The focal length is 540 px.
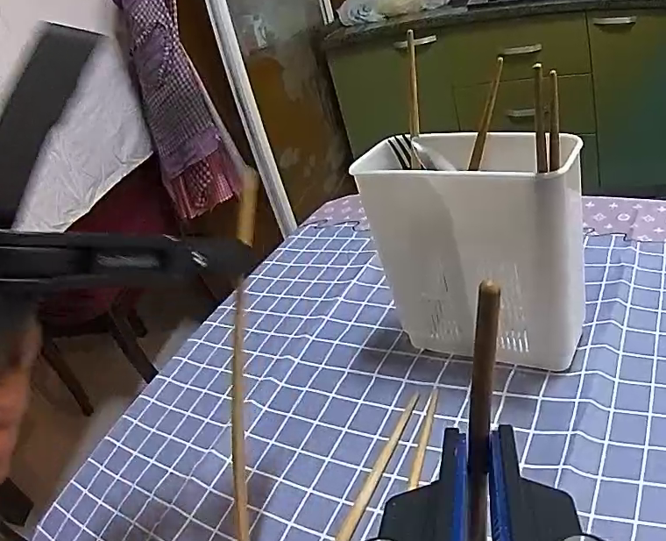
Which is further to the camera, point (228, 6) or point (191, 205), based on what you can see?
point (191, 205)

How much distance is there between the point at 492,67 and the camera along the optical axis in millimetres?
1636

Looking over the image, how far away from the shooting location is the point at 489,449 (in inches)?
4.18

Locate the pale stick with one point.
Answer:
(241, 407)

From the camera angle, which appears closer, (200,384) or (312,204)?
(200,384)

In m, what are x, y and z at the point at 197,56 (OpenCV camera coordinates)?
(-0.376, -0.551, 1.309)

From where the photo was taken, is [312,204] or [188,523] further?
[312,204]

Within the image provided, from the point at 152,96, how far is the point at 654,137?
159.9 centimetres

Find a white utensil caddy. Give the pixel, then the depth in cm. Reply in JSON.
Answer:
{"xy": [481, 258], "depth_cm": 32.9}

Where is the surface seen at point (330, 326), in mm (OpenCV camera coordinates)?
(-2, 50, 490)

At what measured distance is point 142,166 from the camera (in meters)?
1.51

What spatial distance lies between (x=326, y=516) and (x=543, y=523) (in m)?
0.27

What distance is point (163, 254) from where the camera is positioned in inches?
8.17

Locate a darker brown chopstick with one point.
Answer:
(484, 372)

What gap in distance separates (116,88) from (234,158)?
0.39 m

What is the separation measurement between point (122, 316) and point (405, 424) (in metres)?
1.31

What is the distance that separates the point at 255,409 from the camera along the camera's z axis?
0.43 m

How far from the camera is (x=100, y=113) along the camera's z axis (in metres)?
1.25

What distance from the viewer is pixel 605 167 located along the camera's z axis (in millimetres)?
1722

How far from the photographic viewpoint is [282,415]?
41.3cm
